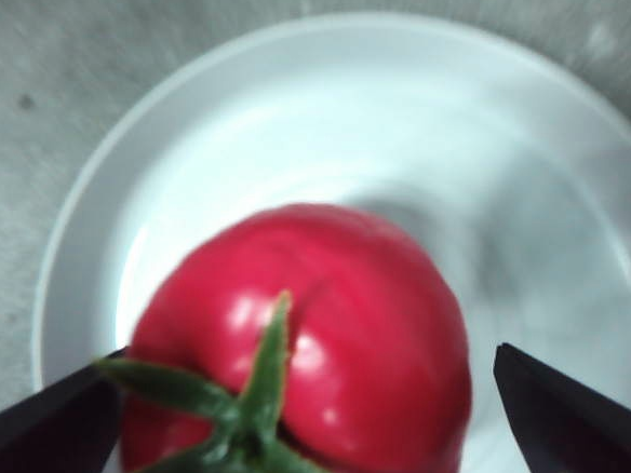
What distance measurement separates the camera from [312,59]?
5.66 inches

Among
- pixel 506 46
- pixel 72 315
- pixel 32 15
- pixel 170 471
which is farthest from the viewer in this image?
pixel 32 15

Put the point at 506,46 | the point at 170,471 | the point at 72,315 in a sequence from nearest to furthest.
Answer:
the point at 170,471 → the point at 506,46 → the point at 72,315

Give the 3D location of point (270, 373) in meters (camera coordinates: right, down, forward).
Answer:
(-0.007, 0.023, 0.080)

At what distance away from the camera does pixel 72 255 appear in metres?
0.15

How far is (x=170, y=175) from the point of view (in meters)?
0.15

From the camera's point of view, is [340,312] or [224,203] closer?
[340,312]

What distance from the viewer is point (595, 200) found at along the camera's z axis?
0.433 feet

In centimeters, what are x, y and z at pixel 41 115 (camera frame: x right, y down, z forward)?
(-9.6, -4.3, 17.2)

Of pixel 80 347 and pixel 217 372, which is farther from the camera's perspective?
pixel 80 347

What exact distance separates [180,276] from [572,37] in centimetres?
12.9

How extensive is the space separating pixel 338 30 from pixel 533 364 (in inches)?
3.93

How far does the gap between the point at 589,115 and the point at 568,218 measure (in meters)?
0.03

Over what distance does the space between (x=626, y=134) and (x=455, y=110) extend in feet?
0.14

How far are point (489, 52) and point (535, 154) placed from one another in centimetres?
3.1

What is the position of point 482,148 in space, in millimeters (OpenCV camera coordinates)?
(48, -25, 141)

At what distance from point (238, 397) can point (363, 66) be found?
102 millimetres

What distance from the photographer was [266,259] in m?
0.09

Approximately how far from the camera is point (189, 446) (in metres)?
0.09

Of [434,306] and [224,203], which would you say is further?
[224,203]

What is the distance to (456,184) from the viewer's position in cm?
14.3

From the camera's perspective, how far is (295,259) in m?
0.09

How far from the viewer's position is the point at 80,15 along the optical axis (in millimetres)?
171
